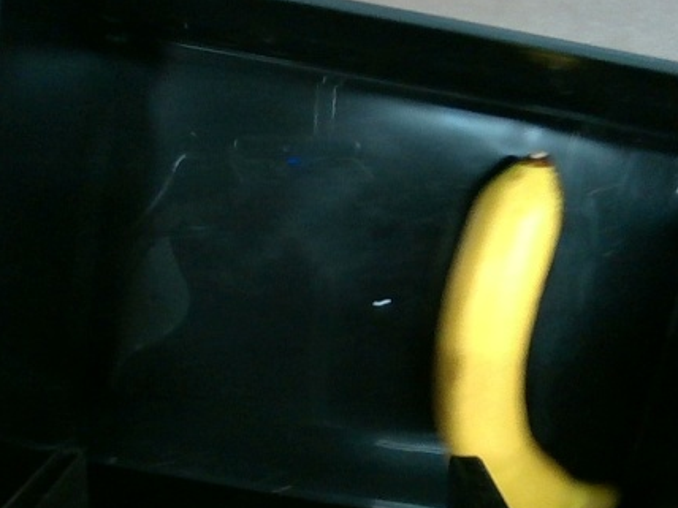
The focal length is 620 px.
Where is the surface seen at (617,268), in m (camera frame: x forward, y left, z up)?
(0.312, -0.138, -0.007)

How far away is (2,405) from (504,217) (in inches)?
8.80

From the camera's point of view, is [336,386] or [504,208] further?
[336,386]

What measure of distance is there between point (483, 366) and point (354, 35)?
151 millimetres

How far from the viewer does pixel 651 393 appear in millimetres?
323

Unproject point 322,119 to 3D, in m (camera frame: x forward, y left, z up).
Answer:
(0.292, 0.008, 0.064)

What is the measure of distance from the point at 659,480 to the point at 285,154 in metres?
0.244

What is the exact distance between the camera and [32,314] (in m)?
0.252

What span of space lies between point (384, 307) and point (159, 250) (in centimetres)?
11.5

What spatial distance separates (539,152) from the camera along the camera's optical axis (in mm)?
299

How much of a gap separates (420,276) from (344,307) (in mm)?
41

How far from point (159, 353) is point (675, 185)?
0.268 m

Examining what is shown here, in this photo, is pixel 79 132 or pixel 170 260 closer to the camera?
pixel 79 132

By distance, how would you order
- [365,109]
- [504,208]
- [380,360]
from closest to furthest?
1. [504,208]
2. [365,109]
3. [380,360]

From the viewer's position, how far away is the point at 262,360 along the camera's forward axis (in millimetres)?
311

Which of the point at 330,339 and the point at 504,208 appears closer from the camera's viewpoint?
the point at 504,208

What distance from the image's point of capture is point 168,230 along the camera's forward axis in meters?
0.297

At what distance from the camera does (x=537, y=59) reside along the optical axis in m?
0.214

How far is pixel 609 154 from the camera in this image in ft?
0.987

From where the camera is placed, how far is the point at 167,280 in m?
0.302

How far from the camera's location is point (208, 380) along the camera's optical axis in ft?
1.024

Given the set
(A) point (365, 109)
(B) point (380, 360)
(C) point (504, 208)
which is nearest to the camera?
(C) point (504, 208)

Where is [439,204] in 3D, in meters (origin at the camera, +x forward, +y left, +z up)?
(0.302, -0.048, 0.024)
